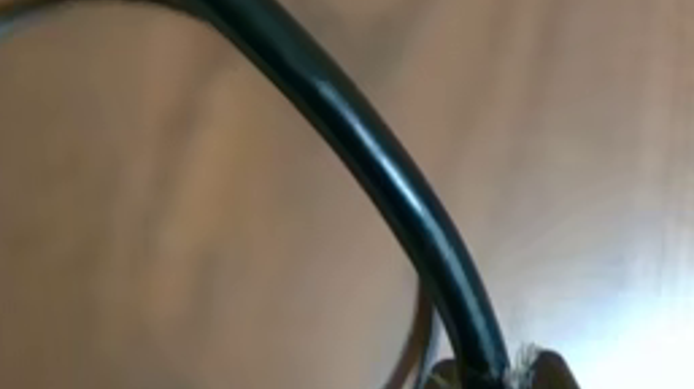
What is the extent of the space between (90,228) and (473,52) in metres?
0.122

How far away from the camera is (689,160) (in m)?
0.273

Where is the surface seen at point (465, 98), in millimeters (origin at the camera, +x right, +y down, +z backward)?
(37, -30, -266)

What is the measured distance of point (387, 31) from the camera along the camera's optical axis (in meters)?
0.263

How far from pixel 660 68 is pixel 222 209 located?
14.3 cm

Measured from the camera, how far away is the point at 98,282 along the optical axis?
262 mm

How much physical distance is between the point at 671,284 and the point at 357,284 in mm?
101

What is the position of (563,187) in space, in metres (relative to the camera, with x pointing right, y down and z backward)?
(0.068, -0.002, -0.270)

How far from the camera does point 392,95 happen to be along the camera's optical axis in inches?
10.40

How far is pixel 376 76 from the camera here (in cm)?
26.3

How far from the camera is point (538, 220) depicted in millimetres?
270

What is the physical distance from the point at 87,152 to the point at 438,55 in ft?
0.342

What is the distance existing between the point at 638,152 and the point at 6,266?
0.189m

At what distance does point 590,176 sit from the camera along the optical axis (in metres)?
0.271

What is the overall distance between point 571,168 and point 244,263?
0.339 ft

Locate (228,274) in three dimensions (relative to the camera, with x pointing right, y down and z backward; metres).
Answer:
(-0.033, 0.023, -0.265)

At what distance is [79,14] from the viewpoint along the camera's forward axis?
25.6 cm

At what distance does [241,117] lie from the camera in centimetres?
26.1
